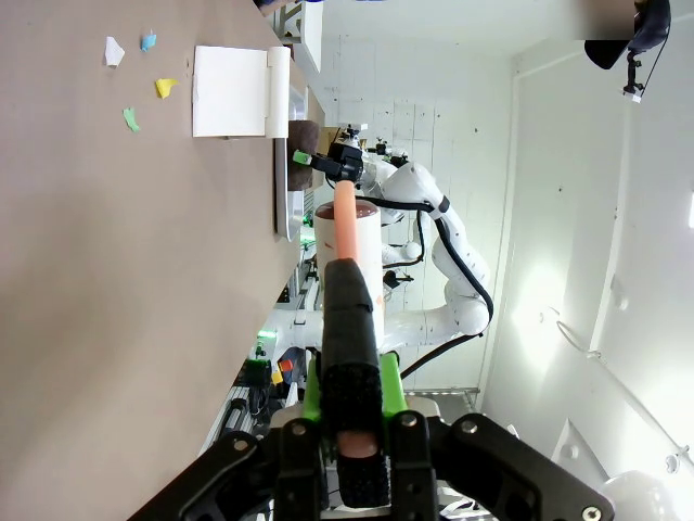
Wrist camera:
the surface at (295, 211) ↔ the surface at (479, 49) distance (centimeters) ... 379
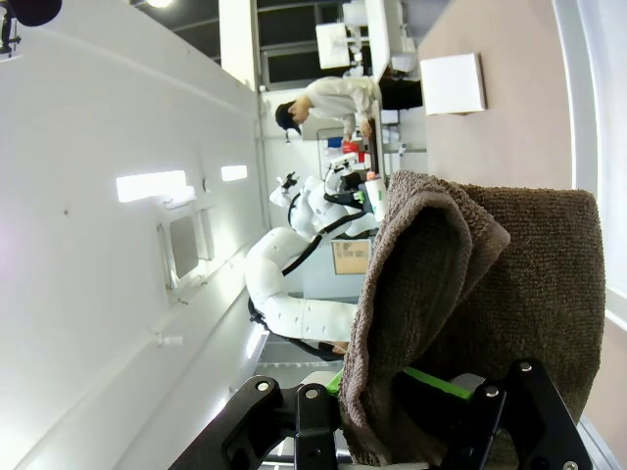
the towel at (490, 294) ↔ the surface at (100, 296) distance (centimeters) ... 232
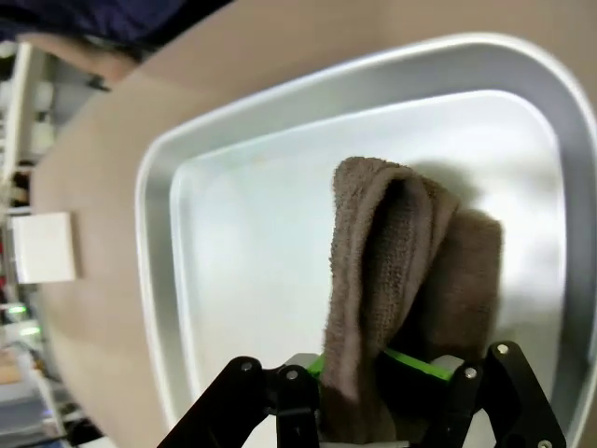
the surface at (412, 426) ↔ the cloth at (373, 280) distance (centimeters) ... 6
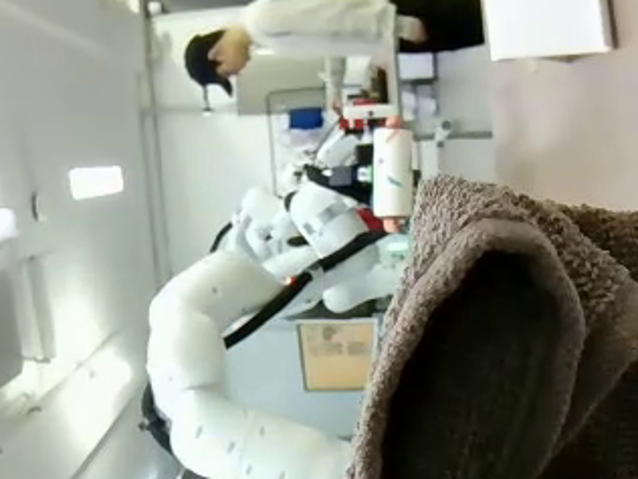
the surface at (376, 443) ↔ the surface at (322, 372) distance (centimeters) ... 334
